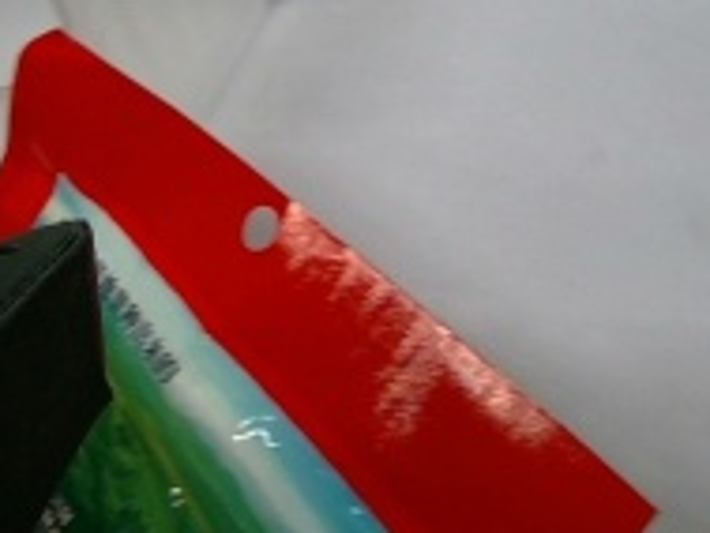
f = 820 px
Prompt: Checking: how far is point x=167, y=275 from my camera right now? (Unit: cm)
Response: Approx. 15.6 centimetres

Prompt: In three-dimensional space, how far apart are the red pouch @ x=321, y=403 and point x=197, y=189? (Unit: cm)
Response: Approx. 4.9 centimetres

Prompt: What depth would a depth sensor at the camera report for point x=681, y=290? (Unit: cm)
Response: Approx. 16.2 centimetres

